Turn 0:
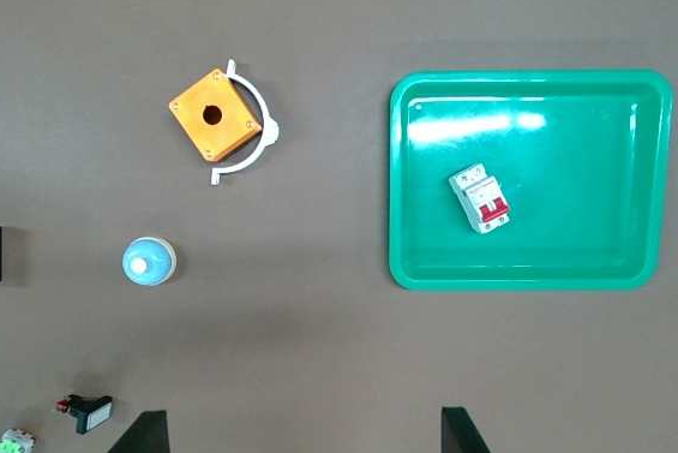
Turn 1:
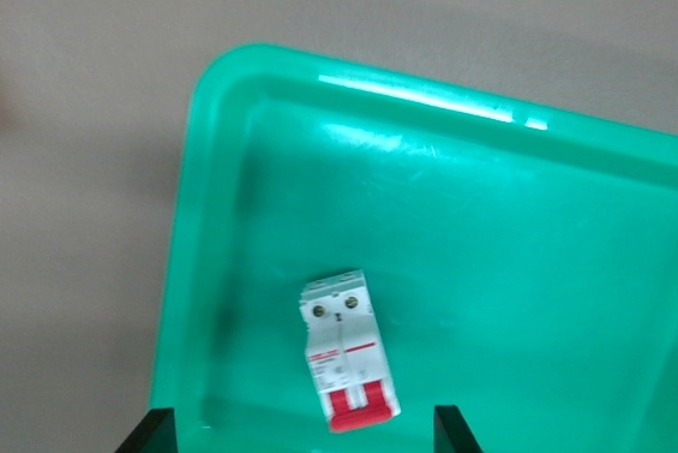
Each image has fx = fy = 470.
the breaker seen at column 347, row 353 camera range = 22.5 cm
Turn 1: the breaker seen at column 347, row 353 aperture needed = 3.7 cm
